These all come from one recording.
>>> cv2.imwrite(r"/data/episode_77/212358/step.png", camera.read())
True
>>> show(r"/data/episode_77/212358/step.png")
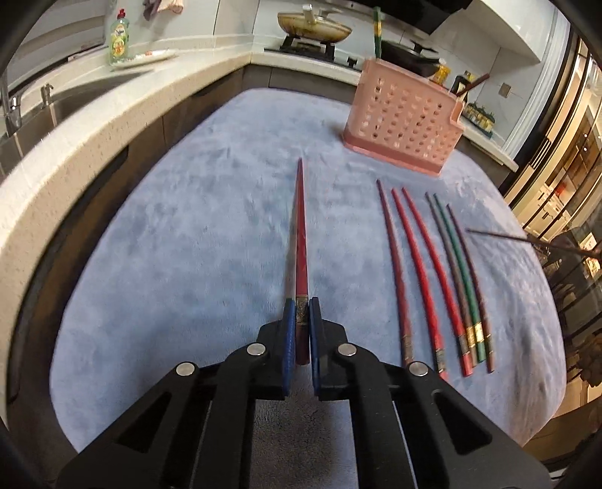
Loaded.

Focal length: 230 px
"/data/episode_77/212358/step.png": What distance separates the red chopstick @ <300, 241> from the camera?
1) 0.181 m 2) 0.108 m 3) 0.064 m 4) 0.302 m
1)
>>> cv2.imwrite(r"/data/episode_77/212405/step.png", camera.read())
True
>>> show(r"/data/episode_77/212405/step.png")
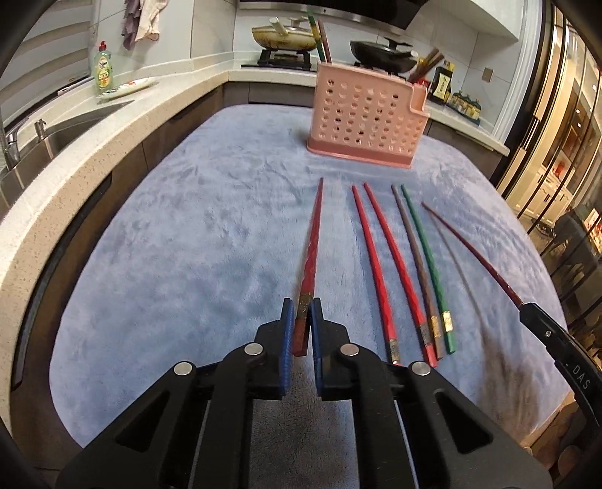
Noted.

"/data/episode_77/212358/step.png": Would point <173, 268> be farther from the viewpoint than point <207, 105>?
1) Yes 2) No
2)
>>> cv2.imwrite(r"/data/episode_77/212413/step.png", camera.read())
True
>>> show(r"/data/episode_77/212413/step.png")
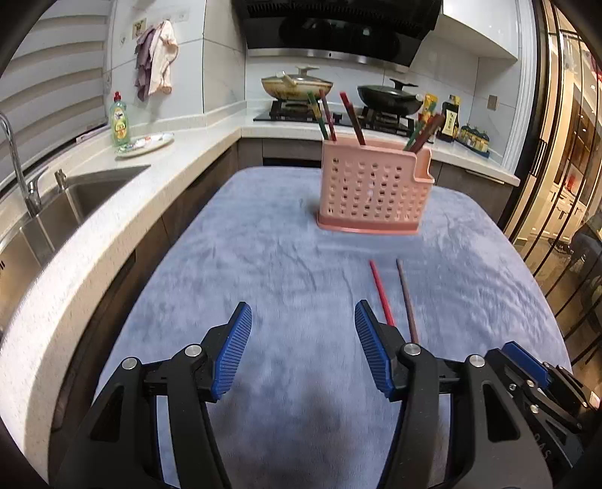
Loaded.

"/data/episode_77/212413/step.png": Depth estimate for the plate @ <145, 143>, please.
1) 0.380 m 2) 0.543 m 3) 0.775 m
2)
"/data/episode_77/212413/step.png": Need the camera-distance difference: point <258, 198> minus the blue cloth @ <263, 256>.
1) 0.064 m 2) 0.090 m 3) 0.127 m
3)
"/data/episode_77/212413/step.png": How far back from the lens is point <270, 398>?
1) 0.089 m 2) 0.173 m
2)
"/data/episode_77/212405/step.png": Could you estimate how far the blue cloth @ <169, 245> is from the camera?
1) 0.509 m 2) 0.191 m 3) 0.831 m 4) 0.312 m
2)
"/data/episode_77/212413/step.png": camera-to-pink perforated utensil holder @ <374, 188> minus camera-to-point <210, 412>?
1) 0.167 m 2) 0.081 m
1)
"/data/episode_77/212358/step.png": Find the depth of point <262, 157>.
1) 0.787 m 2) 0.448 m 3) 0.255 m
3)
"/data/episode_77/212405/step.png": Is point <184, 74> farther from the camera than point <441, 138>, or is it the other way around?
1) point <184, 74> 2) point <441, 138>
2)
